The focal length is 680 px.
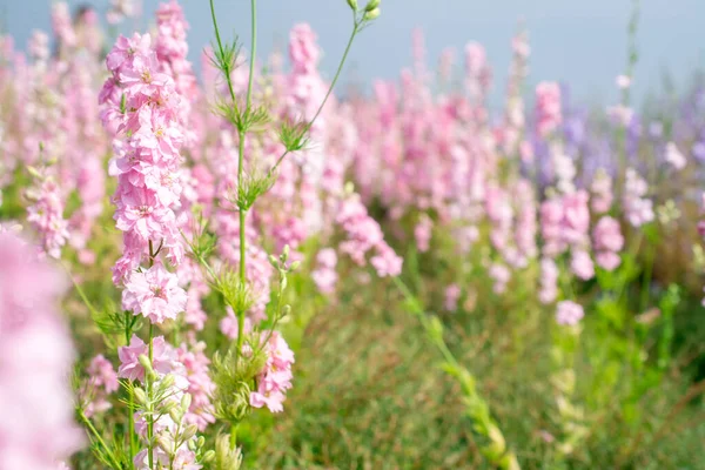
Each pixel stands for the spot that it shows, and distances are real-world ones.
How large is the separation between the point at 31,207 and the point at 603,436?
2971mm

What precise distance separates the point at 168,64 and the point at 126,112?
1.47ft

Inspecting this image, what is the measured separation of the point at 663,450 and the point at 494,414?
0.88 metres

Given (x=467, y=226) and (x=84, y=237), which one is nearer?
(x=84, y=237)

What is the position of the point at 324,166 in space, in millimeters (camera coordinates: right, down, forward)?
(-165, -410, 4082)

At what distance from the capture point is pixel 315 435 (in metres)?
3.08

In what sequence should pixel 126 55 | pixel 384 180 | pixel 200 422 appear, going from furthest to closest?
pixel 384 180, pixel 200 422, pixel 126 55

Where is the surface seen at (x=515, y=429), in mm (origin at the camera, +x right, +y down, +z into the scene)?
(866, 1035, 3645)

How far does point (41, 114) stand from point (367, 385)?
330cm

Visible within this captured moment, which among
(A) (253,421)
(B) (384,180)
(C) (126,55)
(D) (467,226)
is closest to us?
(C) (126,55)

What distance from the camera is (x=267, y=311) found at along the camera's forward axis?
2.52 m

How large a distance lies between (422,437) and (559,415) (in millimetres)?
960

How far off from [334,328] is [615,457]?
1617mm

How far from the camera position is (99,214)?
496 cm

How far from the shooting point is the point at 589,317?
543cm

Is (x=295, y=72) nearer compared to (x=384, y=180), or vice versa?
(x=295, y=72)

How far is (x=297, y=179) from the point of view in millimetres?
3477

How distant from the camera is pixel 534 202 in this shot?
5.27 m

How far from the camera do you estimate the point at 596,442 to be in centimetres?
359

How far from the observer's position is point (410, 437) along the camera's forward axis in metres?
3.19

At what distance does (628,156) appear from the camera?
7.52 m

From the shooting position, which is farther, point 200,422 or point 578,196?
point 578,196

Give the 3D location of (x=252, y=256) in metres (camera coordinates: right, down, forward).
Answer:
(-0.32, 0.07, 2.19)
